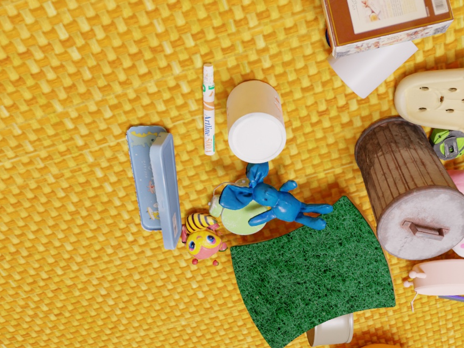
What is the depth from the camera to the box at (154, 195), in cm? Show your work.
Edge pixels: (147, 125), (167, 249)
Real span across the line of sight ≈ 20.2 cm
Span in pixels = sqrt((167 - 147)^2 + (249 - 125)^2) = 126 px
Focal length ≈ 490 px
Distance = focal length * real span / span in pixels = 490 * 20.2 / 126 = 78.6 cm
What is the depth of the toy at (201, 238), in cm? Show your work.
Edge pixels: (190, 214), (210, 257)
Real span across the line of sight ≈ 8.4 cm
Span in pixels = sqrt((210 - 190)^2 + (257 - 214)^2) = 47 px
Distance = focal length * real span / span in pixels = 490 * 8.4 / 47 = 87.6 cm
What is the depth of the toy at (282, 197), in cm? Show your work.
Edge pixels: (246, 173), (325, 227)
Real span across the line of sight ≈ 15.3 cm
Span in pixels = sqrt((325 - 246)^2 + (227 - 173)^2) = 96 px
Distance = focal length * real span / span in pixels = 490 * 15.3 / 96 = 78.1 cm
